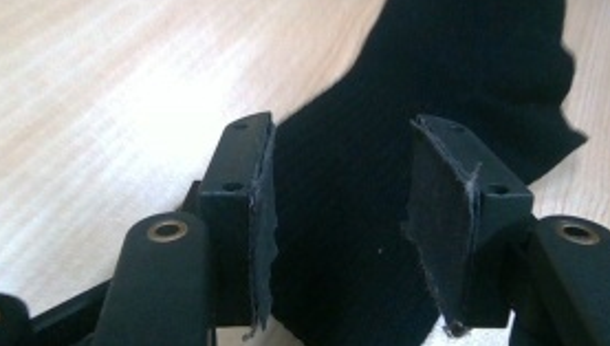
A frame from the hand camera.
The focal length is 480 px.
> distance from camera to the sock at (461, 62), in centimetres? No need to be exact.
It's 19 centimetres away.
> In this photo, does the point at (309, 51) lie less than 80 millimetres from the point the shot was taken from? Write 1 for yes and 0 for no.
0
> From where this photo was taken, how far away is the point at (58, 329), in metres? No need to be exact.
It's about 0.06 metres away.
